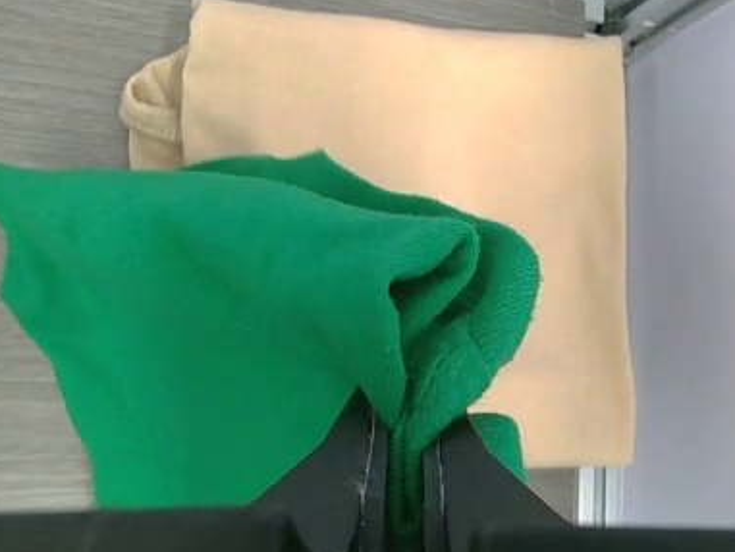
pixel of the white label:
No white label visible.
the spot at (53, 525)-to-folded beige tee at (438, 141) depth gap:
13.4 in.
